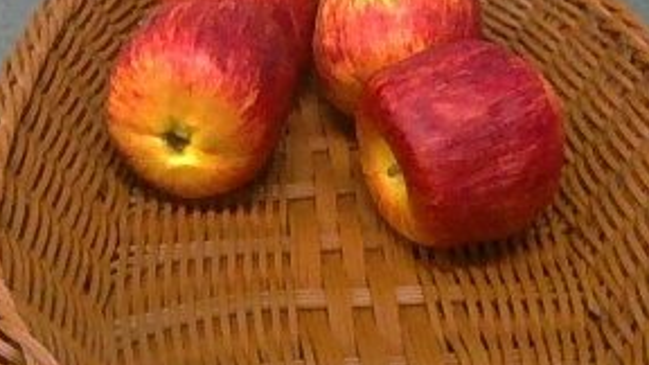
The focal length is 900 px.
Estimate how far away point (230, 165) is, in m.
0.320
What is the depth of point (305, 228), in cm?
32.8
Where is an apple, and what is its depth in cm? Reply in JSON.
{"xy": [458, 122], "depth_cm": 28.3}
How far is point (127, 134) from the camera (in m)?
0.322
